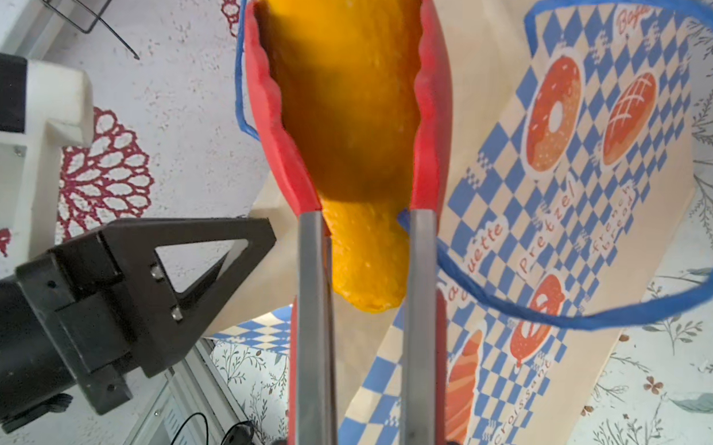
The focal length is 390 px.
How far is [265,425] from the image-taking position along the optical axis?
1.655 ft

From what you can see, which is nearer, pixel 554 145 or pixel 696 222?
pixel 554 145

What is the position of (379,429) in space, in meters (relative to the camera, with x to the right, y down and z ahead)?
(0.009, 0.078, 0.151)

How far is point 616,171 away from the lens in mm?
221

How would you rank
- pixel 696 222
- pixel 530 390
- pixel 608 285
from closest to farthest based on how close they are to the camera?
1. pixel 530 390
2. pixel 608 285
3. pixel 696 222

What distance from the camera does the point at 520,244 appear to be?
18.2 cm

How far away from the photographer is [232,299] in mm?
201

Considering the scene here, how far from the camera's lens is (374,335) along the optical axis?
14.0 centimetres

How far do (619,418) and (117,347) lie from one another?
35.6 cm

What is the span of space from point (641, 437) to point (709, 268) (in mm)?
140

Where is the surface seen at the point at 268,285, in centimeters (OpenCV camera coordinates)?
(-4.7, 3.2, 20.8)

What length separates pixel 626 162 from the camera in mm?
224

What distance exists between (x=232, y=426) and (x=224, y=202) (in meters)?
0.32

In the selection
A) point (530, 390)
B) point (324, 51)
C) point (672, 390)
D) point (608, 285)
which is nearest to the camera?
point (324, 51)

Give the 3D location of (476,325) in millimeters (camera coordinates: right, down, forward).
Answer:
(57, 46, 178)

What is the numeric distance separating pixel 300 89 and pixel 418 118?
0.04 metres

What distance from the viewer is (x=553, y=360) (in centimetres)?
24.6

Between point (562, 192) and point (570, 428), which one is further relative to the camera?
point (570, 428)

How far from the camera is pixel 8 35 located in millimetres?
408

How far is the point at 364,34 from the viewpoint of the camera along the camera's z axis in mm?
112

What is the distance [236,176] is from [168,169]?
0.10 meters

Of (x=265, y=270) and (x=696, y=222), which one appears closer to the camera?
(x=265, y=270)

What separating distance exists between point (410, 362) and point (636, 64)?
0.21 m
